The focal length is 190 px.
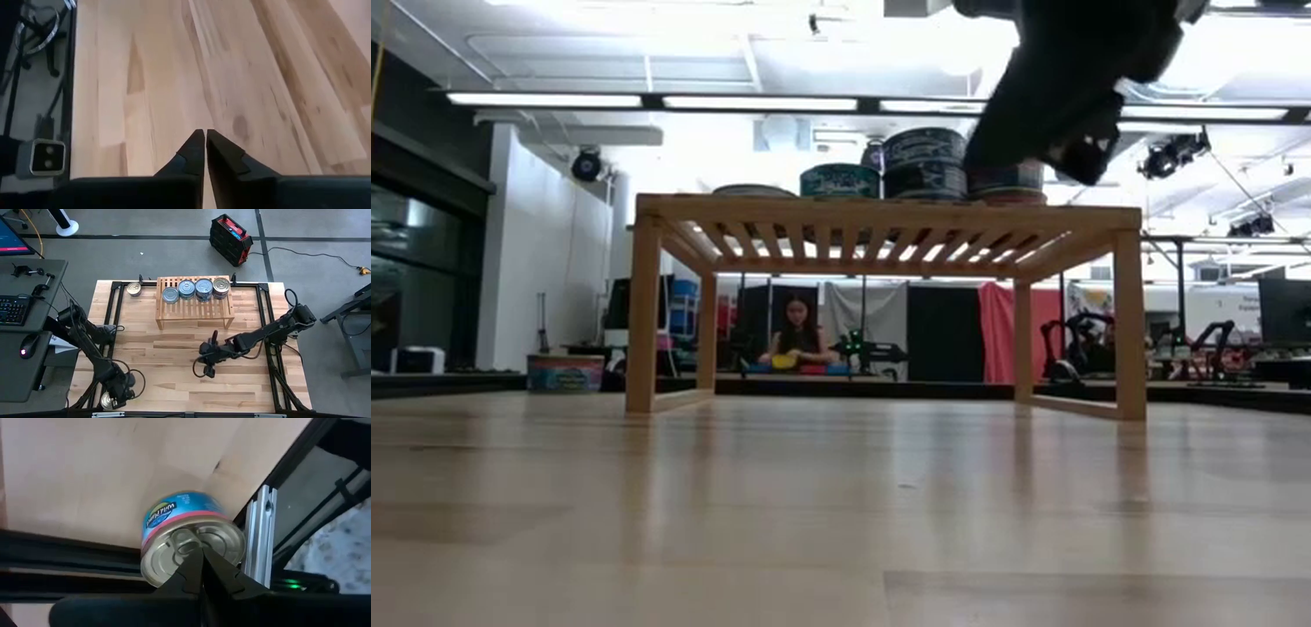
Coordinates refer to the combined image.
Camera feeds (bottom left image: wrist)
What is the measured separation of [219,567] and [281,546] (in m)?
2.007

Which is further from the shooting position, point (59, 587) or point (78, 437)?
point (59, 587)

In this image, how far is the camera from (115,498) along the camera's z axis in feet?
0.491

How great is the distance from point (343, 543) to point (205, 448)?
199.4 cm

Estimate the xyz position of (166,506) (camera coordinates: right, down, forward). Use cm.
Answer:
(-1.6, -1.4, 14.7)

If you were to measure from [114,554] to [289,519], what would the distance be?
5.509 ft

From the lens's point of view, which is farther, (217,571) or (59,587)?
(59,587)

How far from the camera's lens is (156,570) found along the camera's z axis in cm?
14.2

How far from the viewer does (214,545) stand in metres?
0.145

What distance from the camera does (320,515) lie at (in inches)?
64.68

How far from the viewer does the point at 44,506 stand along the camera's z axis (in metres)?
0.141

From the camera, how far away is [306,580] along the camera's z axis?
326mm

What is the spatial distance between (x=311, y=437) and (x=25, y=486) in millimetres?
218

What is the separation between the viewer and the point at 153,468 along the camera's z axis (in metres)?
0.140

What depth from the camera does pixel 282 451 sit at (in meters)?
0.154

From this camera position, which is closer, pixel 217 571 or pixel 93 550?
pixel 217 571

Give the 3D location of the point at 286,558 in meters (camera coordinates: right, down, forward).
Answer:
(1.029, 0.350, 1.920)

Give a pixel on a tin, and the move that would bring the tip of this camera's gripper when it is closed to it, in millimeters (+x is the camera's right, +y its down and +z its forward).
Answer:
(191, 536), offset (-7, -10, 20)
